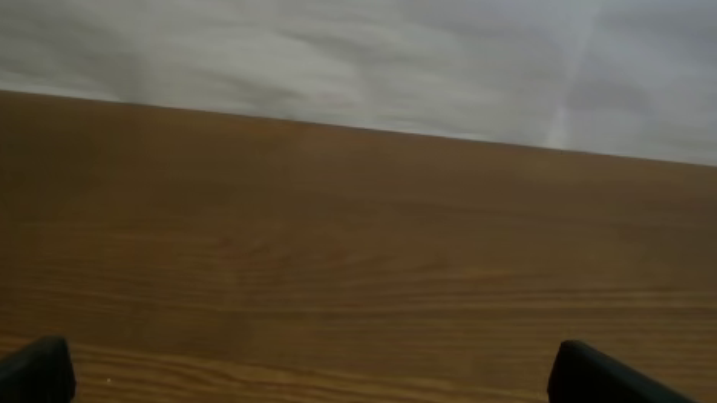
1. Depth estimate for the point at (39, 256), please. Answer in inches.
Roughly 13.9 in.
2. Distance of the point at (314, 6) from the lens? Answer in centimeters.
The point at (314, 6) sits about 56.2 cm away.
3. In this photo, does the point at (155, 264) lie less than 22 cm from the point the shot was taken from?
no
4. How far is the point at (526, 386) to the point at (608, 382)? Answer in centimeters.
It's about 26.5 cm.
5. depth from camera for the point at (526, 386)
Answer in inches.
12.7 in, roughly.
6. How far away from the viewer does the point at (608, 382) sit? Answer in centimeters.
Around 8.2 cm.
